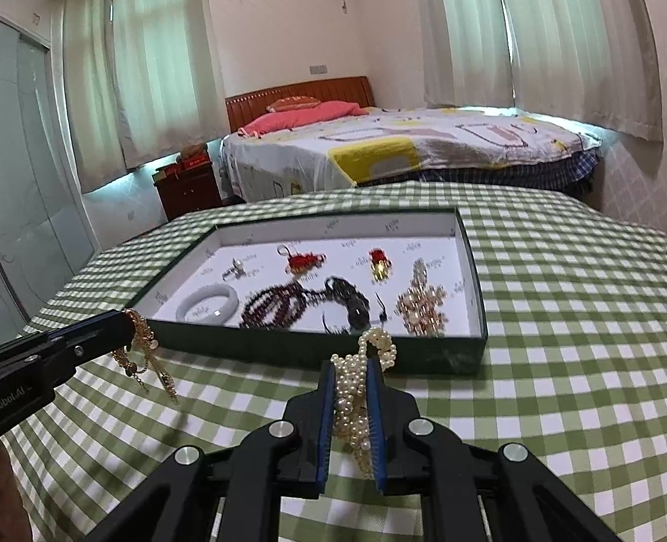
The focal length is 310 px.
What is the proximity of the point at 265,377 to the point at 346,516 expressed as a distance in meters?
0.116

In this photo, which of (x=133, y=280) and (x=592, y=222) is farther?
(x=133, y=280)

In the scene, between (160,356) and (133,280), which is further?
(133,280)

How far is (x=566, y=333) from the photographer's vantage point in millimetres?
184

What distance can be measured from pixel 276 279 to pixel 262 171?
3.005ft

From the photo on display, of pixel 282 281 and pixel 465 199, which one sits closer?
pixel 282 281

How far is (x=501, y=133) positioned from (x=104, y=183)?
262.9 cm

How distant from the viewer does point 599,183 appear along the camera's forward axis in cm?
109.2

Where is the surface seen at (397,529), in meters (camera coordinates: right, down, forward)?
(0.029, 0.121, 0.105)

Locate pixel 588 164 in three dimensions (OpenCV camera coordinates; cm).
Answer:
(113.5, -51.3, 97.1)

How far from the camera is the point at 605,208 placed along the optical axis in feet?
3.623

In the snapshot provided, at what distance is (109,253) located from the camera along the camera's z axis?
0.578 metres

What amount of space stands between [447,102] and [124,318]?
7.343 feet

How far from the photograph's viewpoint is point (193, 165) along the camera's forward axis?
6.579ft

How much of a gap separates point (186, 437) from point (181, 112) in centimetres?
257.1

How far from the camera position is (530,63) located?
1.116 metres

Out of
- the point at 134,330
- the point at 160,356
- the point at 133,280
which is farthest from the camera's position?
the point at 133,280

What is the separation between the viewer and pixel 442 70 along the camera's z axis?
169.0 centimetres

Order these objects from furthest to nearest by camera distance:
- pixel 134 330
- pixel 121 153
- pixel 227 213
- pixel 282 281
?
1. pixel 121 153
2. pixel 227 213
3. pixel 282 281
4. pixel 134 330

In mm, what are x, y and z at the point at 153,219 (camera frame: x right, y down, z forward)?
(-1541, -464, 2296)

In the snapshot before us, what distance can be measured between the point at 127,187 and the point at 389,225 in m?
2.567

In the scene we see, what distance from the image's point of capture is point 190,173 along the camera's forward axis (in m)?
1.991

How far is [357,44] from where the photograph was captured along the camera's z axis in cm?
242.0
